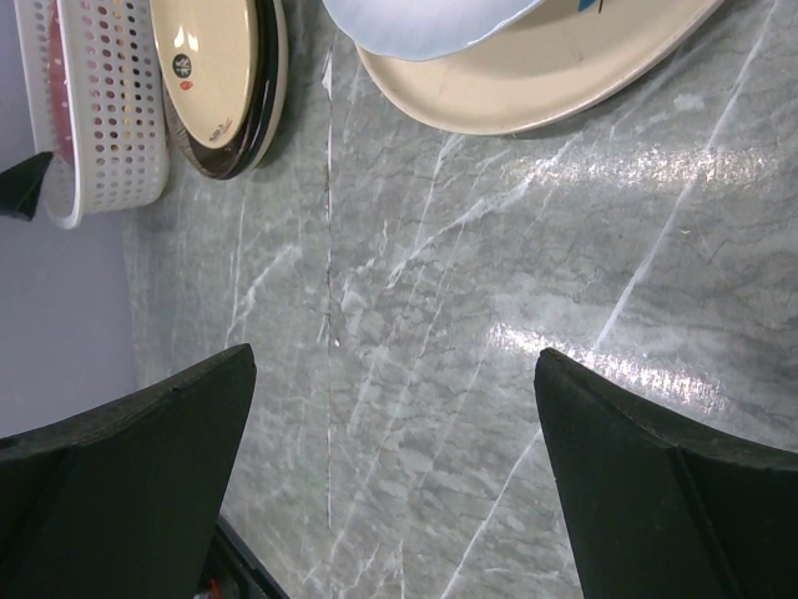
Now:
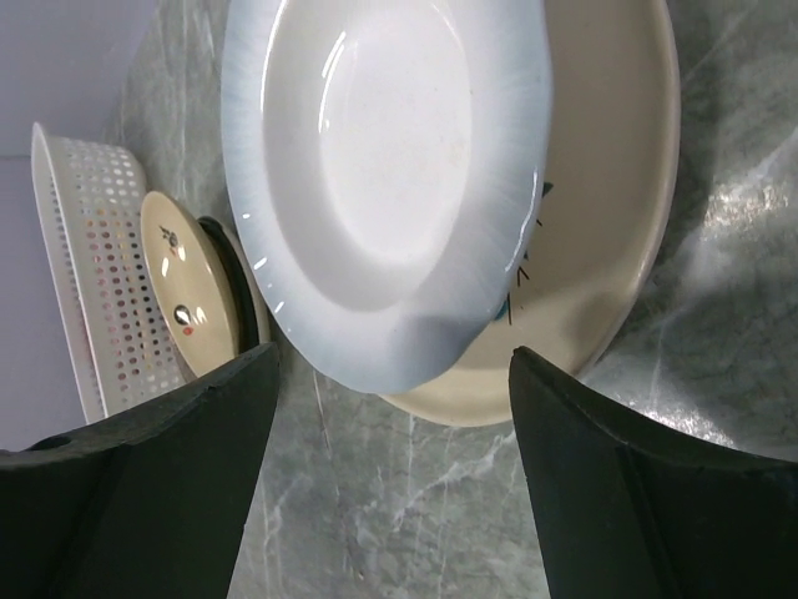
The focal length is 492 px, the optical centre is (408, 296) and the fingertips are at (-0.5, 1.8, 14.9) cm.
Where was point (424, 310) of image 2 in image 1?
out of view
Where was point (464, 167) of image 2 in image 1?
out of view
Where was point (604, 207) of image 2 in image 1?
out of view
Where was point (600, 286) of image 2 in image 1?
out of view
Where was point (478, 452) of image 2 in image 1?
[510, 182]
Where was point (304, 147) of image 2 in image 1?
out of view
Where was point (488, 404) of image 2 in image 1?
[549, 107]
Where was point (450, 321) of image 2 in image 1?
out of view
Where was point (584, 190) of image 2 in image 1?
out of view
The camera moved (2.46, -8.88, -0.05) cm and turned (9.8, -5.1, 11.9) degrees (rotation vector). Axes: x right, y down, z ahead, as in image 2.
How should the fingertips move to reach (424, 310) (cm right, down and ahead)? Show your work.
Match in image 1: out of view, so can't triangulate
Depth by eye: about 15.3 cm
Right of the camera = (x - centre x) * depth / focal length = (424 - 408) * 15.3 / 492 = 0.5 cm
Down from the camera = (y - centre y) * depth / focal length = (310 - 296) * 15.3 / 492 = 0.4 cm
Offset = (right, down, depth) - fingertips = (0.5, 0.4, 15.3) - (-0.5, 1.8, 14.9) = (1.0, -1.4, 0.4) cm
Would the fingertips close on that exact spot? maybe
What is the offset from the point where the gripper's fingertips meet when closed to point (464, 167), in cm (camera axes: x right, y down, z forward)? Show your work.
Match in image 1: out of view, so can't triangulate
Depth by eye: about 16.1 cm
Right of the camera = (x - centre x) * depth / focal length = (464 - 408) * 16.1 / 492 = 1.8 cm
Down from the camera = (y - centre y) * depth / focal length = (167 - 296) * 16.1 / 492 = -4.2 cm
Offset = (right, down, depth) - fingertips = (1.8, -4.2, 16.1) - (-0.5, 1.8, 14.9) = (2.3, -6.0, 1.2) cm
Would the fingertips close on that exact spot? no
